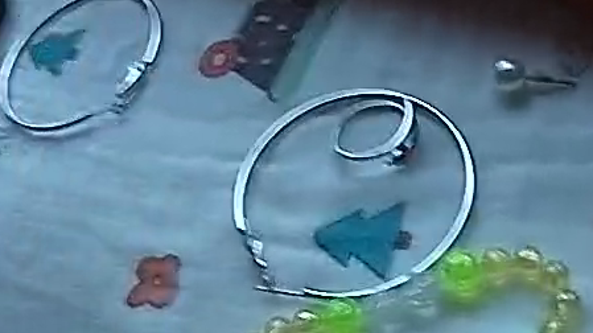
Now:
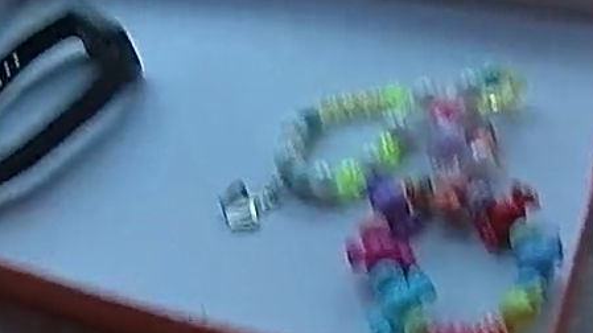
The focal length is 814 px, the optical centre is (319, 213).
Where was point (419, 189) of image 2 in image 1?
out of view
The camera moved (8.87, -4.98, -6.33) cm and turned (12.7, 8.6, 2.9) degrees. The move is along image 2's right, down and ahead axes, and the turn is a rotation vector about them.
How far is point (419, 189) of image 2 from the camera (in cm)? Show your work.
Same point in image 1: out of view, so can't triangulate
Estimated depth ≈ 25.7 cm
